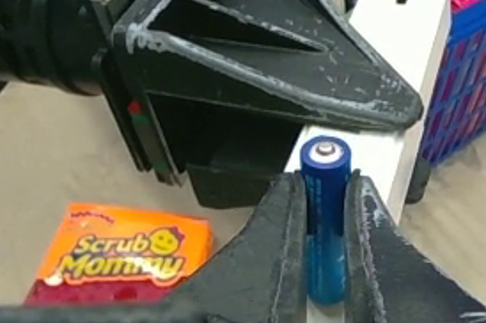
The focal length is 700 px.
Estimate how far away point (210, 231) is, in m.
0.49
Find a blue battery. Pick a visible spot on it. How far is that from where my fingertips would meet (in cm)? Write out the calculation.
Where the fingertips would meet: at (326, 190), depth ≈ 14.9 cm
Blue battery: at (325, 158), depth ≈ 14.7 cm
Forward = object depth − fingertip depth = 14.7 − 14.9 = -0.2 cm
Right of the fingertips ≈ 0.0 cm
Down from the fingertips ≈ -0.7 cm
Straight-line distance = √(forward² + right² + down²) = √((-0.2)² + 0.0² + (-0.7)²) = 0.7 cm
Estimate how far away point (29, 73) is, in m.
0.26
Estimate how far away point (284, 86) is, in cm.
19.0
